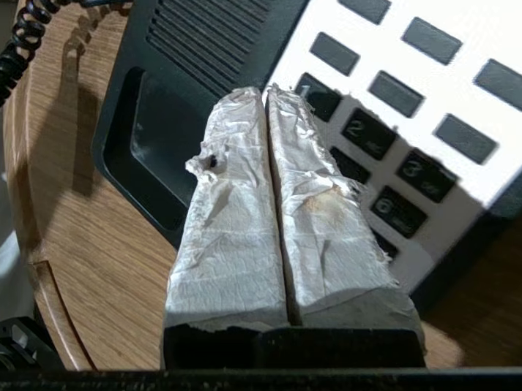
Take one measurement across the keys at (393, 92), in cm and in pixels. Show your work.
Real size ≈ 1.4 cm
Edges: (374, 80), (416, 107)
Size in pixels = √((416 − 374)² + (107 − 80)²) = 50 px
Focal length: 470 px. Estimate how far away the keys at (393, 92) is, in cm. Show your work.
Depth = focal length × real size ÷ size in pixels = 470 × 1.4 ÷ 50 = 13.2 cm
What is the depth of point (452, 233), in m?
0.131
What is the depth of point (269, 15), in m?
0.153
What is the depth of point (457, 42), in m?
0.120
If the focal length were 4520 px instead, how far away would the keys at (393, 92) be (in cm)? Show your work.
Depth = focal length × real size ÷ size in pixels = 4520 × 1.4 ÷ 50 = 126.6 cm
